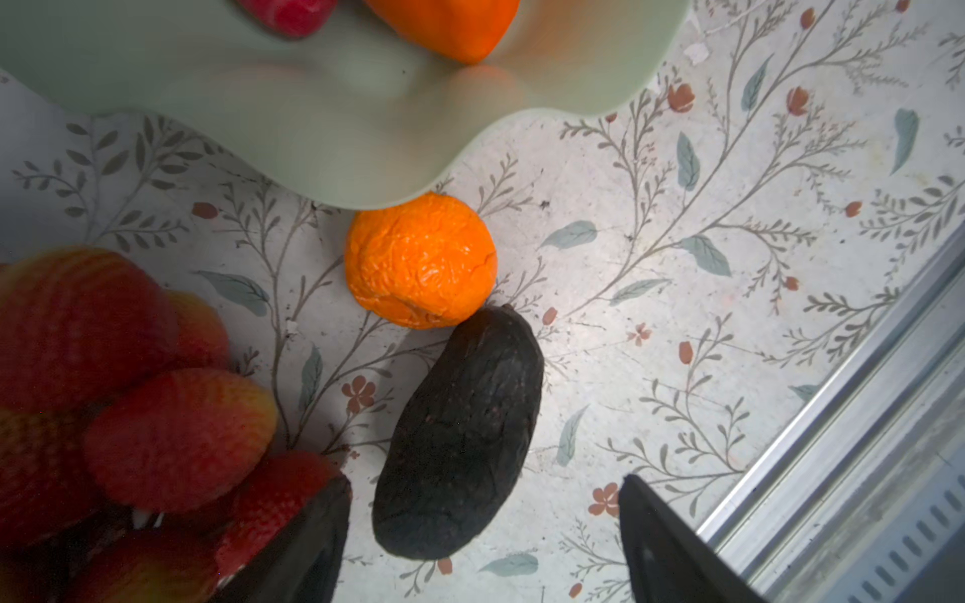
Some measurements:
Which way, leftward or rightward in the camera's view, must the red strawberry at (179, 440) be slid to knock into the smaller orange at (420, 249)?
rightward
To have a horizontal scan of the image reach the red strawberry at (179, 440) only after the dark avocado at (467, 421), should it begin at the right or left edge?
right
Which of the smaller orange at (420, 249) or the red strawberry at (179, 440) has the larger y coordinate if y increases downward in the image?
the red strawberry
